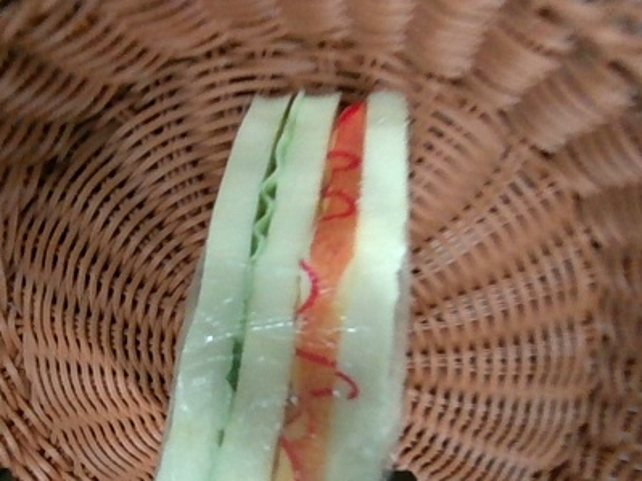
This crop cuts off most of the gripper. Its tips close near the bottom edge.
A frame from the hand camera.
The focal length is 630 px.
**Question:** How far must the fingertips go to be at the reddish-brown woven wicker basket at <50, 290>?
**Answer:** 109 mm.

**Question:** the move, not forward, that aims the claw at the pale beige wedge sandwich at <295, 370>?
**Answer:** Right by 23 mm and up by 33 mm.

